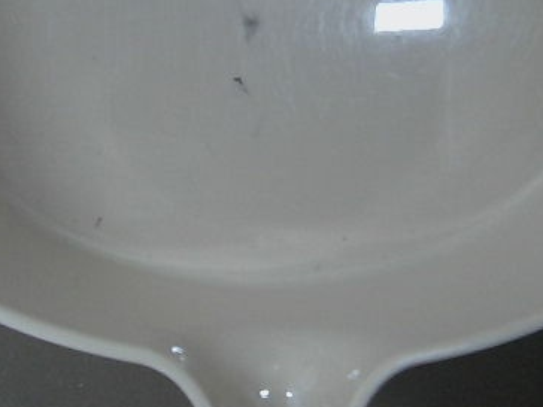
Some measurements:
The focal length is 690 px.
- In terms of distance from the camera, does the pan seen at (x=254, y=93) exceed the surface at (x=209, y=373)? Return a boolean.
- true
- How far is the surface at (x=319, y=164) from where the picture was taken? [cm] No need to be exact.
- The estimated depth of the surface at (x=319, y=164) from the camera is 19 centimeters.
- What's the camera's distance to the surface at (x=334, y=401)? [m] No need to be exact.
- Looking through the camera, the surface at (x=334, y=401) is about 0.15 meters away.
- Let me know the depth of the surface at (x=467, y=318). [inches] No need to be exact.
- The range from the camera to the surface at (x=467, y=318) is 6 inches.
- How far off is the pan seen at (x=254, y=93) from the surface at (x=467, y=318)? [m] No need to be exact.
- From the surface at (x=467, y=318) to the pan seen at (x=254, y=93) it is 0.08 meters.
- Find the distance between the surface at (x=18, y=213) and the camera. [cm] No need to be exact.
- Along the camera's viewing axis, the surface at (x=18, y=213) is 19 centimeters out.
